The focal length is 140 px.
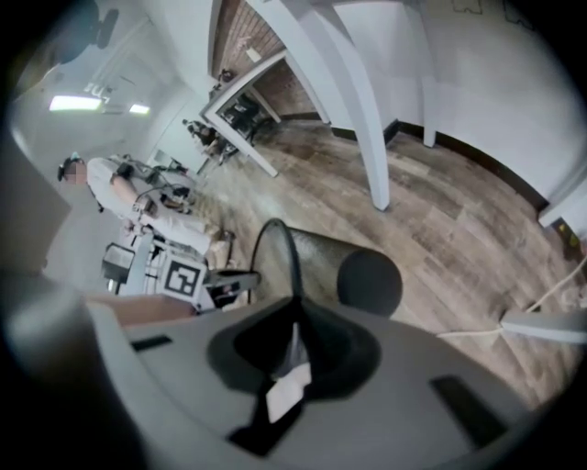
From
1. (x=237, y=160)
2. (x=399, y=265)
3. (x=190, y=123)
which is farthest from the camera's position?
(x=190, y=123)

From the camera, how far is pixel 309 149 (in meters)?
1.053

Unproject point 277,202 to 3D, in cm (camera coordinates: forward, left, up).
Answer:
(100.4, 14.0, 22.1)

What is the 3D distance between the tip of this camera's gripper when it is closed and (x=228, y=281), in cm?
18.3

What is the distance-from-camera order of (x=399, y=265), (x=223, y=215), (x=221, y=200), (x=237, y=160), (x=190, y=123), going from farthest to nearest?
(x=190, y=123) → (x=237, y=160) → (x=221, y=200) → (x=223, y=215) → (x=399, y=265)

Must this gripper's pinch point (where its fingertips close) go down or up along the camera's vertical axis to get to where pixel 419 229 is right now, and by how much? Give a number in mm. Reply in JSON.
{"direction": "up", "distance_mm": 61}

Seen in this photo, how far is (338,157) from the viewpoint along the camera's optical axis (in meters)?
0.835

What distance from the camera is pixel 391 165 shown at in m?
0.607

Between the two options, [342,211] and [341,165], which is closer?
[342,211]

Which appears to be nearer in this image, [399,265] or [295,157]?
[399,265]

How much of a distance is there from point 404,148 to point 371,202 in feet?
1.367

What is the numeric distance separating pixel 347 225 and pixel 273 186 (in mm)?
734

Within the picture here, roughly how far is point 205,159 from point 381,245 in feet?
20.149

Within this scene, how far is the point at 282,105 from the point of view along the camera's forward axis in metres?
1.362

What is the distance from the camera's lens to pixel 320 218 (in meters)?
0.742

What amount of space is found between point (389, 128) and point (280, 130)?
147.4 centimetres

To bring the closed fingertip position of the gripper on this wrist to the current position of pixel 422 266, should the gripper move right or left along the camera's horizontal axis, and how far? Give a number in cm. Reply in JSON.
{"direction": "right", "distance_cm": 48.3}

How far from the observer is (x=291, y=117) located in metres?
1.525

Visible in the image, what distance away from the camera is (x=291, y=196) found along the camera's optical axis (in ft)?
3.091

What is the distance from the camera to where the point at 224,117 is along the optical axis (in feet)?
6.080

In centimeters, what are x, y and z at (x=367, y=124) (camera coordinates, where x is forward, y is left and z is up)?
(25.0, -16.5, 25.0)

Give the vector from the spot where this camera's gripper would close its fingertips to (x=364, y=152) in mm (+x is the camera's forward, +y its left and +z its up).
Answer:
(242, -209, 287)

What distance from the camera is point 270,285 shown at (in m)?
0.761

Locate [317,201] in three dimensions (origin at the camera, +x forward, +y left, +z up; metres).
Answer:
(0.796, -0.128, 0.181)

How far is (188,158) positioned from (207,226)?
4.920 metres

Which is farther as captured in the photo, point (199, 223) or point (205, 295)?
point (199, 223)

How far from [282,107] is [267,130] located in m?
0.570
